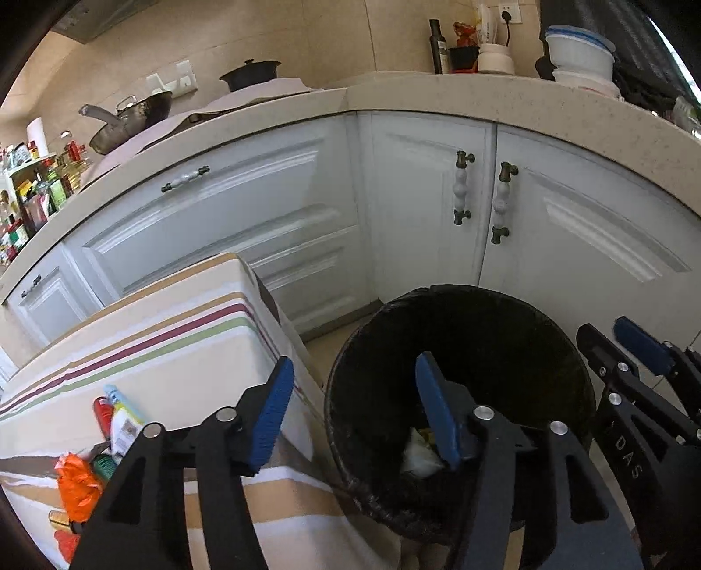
Distance (the surface at <568, 323>, the surface at <218, 387>)	15.9 inches
sensor-to-surface at <218, 387> distance	6.7 inches
measured depth of the surface at <409, 161>	18.6 inches
